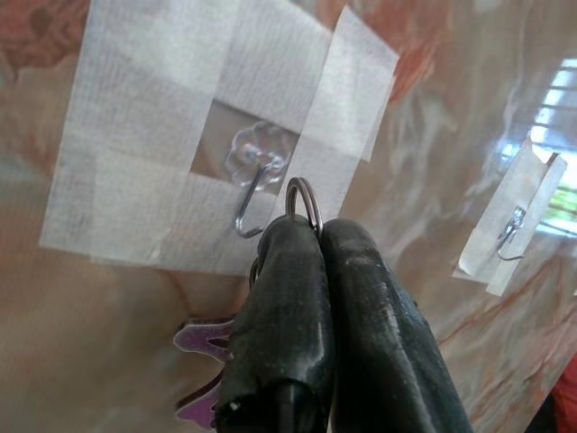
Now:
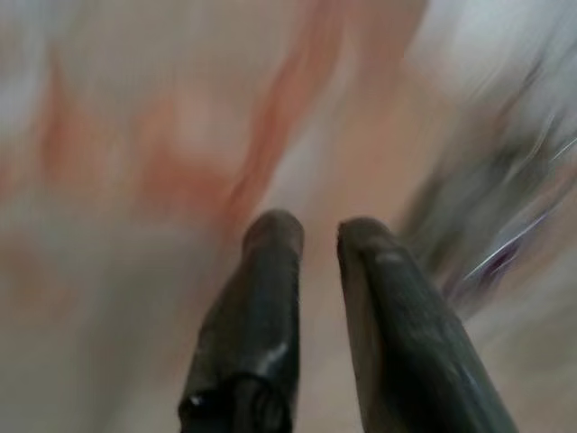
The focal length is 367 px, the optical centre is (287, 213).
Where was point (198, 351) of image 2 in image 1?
on the gripper
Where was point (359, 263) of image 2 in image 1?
on the gripper
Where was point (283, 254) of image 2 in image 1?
on the gripper
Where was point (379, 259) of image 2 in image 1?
on the gripper
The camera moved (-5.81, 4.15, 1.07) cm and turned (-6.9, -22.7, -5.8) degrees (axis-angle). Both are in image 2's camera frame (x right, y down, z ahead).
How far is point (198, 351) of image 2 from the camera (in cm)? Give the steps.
Match in image 1: it moves with the camera, so can't triangulate
Depth by eye ≈ 6.3 cm
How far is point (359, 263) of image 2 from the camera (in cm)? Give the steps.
Match in image 1: it moves with the camera, so can't triangulate
Depth by eye ≈ 7.6 cm
